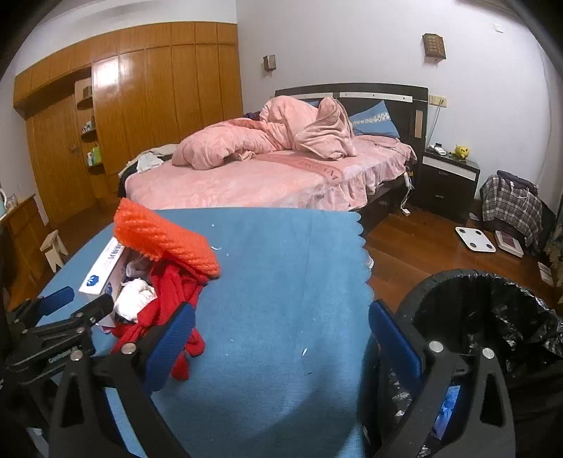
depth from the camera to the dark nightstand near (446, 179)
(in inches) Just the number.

48.8

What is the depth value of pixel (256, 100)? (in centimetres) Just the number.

287.5

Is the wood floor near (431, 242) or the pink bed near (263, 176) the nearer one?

pink bed

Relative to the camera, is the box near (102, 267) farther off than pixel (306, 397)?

Yes.

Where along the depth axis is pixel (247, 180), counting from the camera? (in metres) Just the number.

0.756

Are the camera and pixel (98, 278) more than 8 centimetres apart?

Yes.

